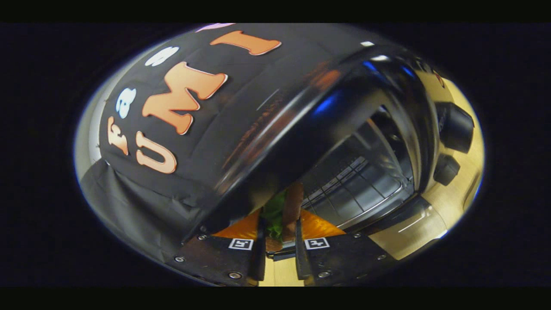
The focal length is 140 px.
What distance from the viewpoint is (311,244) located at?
0.07m

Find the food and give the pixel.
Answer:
(286, 206)

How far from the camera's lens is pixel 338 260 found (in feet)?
0.16

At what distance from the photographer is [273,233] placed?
0.10m

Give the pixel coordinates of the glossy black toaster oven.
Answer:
(327, 129)

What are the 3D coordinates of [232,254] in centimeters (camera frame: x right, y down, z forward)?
(-2.5, 5.7, 5.6)

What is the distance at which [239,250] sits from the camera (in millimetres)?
61

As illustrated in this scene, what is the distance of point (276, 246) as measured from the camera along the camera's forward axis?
104mm

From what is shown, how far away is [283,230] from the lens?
4.04 inches

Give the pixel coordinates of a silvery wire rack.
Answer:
(357, 185)

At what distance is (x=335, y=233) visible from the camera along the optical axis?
0.263 ft

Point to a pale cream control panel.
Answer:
[456, 193]

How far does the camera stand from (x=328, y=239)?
0.228ft
